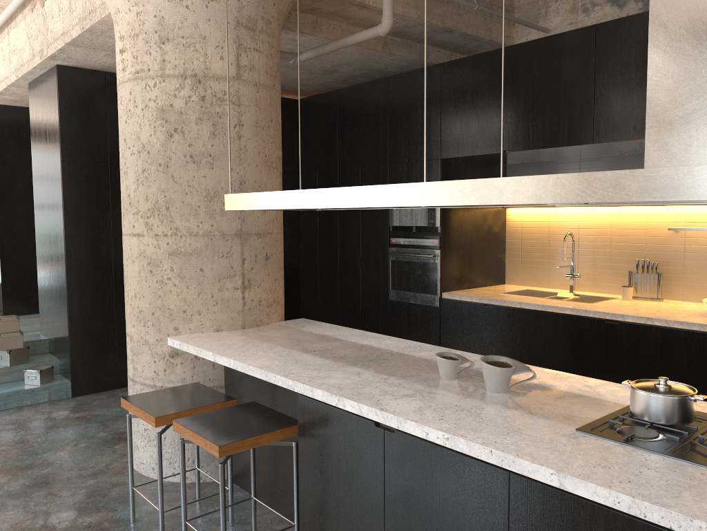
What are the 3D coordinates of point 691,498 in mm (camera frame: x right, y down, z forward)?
(852, 588, 1544)

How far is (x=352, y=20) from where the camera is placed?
17.1 feet

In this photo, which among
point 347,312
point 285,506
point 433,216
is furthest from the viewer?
point 347,312

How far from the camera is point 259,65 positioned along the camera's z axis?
12.7 ft

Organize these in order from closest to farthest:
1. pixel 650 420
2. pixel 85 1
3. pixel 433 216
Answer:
pixel 650 420 < pixel 85 1 < pixel 433 216

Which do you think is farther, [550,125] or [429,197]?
[550,125]

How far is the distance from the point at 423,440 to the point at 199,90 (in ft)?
8.39

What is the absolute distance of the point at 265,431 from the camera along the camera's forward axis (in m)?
2.77

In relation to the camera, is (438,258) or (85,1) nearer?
(85,1)

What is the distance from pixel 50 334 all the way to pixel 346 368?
14.4 ft

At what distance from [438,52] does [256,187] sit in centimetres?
311

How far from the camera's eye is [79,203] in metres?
5.63

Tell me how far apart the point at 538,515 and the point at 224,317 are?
248 cm

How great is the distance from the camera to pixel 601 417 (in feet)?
7.12

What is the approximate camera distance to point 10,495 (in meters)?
3.69

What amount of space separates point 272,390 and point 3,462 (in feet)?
7.15

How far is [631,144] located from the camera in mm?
4520

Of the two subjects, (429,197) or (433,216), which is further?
(433,216)

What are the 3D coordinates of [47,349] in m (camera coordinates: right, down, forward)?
(-3.08, 0.84, 6.17)

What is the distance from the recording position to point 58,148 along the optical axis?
218 inches

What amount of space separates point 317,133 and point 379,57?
4.46ft

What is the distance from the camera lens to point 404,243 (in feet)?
19.5

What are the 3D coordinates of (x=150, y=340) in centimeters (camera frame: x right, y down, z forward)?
(-127, 47, 384)
